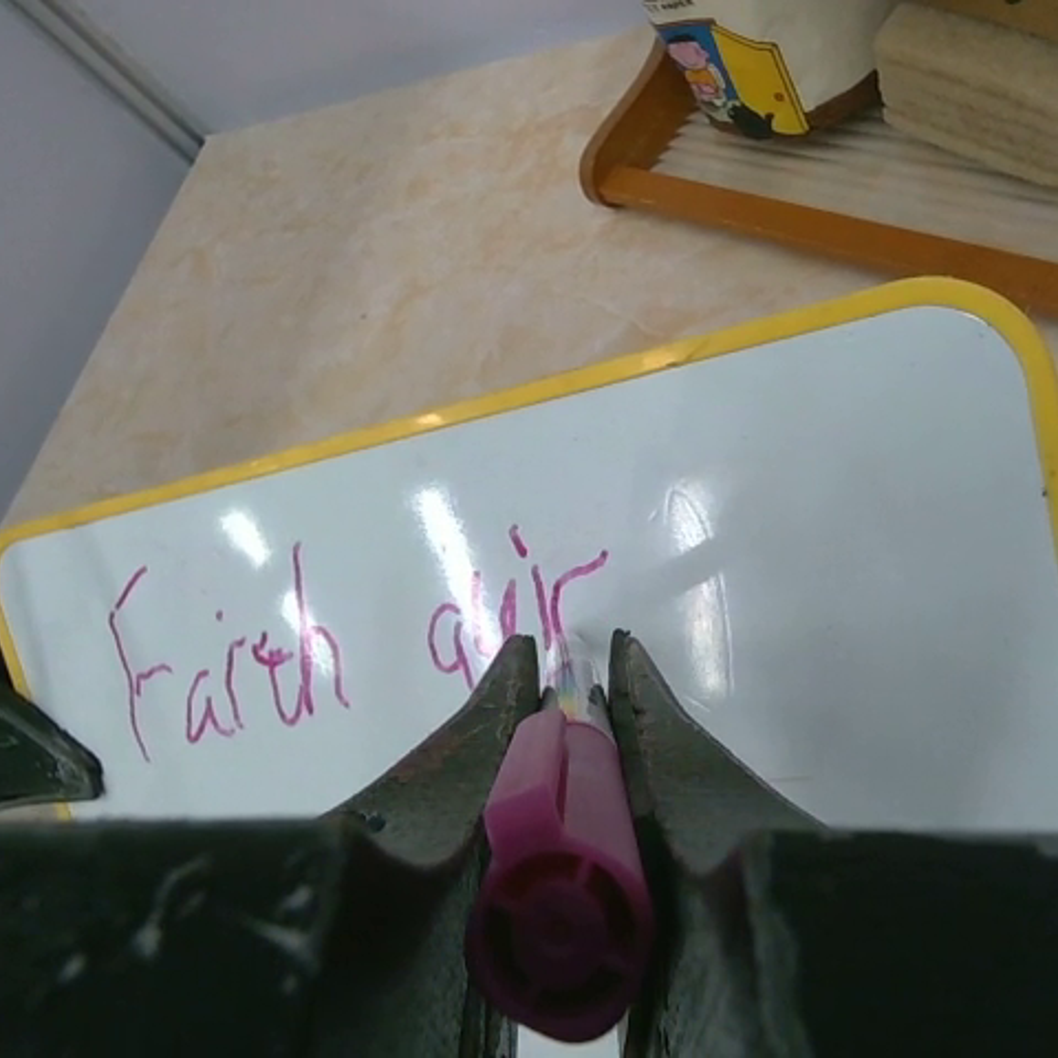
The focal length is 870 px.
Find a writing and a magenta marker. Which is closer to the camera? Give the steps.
Writing: pixel (459, 638), depth ~ 23.8 cm
Magenta marker: pixel (563, 915), depth ~ 6.8 cm
Comparison: 6.8 < 23.8
Closer: magenta marker
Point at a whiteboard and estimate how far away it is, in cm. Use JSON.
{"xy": [816, 501], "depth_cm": 19.3}
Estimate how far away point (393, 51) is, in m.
0.675
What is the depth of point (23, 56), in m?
0.725
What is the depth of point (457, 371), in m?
0.513
